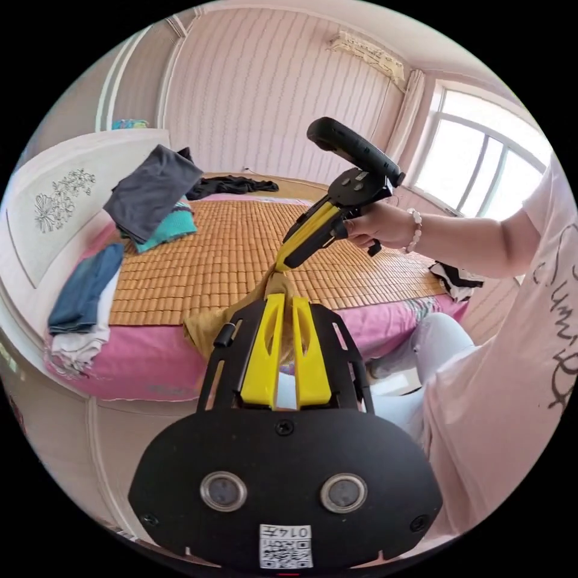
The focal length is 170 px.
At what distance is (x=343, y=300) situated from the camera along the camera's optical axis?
1.583 ft

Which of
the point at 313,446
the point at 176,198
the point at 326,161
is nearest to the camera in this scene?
the point at 313,446

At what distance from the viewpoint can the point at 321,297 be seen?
47.4 cm

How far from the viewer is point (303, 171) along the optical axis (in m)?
1.799

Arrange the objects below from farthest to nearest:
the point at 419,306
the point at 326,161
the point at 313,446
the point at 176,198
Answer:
the point at 326,161
the point at 419,306
the point at 176,198
the point at 313,446

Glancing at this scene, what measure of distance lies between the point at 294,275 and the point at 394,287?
408 millimetres

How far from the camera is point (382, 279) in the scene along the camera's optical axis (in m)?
0.613

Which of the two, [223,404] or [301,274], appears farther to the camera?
[301,274]

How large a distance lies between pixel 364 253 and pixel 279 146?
5.782 feet

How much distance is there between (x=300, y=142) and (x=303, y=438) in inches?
92.61

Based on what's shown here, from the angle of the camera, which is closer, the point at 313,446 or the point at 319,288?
the point at 313,446

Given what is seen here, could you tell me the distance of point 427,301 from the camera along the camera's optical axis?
607 millimetres

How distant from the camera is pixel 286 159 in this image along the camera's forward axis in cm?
163.4

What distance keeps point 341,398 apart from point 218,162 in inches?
86.47

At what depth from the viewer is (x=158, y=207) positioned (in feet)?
1.432

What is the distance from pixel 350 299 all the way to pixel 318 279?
0.380 feet

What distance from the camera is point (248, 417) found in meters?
0.048

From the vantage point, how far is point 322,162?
174.6 cm

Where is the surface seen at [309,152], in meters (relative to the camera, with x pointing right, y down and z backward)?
(0.226, -1.739, -1.621)

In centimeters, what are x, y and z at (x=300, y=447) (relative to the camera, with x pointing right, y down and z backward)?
(0.3, 4.7, -4.0)

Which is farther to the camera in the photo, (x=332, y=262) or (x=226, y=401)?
(x=332, y=262)

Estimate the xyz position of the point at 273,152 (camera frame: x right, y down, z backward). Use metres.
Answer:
(-0.202, -1.634, -1.534)

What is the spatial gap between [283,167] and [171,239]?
1.812 m
